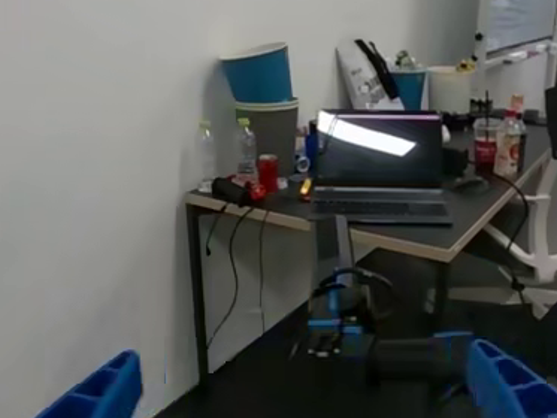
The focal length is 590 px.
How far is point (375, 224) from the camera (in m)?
1.459
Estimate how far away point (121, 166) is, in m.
1.487
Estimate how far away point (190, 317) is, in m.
1.801
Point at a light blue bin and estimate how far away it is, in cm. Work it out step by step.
Pixel: (269, 70)
Edges: (228, 78), (288, 71)
Size in pixels = √((288 - 228)² + (78 - 71)²) = 60 px
Physical size ≈ 17.9 cm
Depth = focal length · physical size / size in pixels = 590 · 17.9 / 60 = 176.0 cm
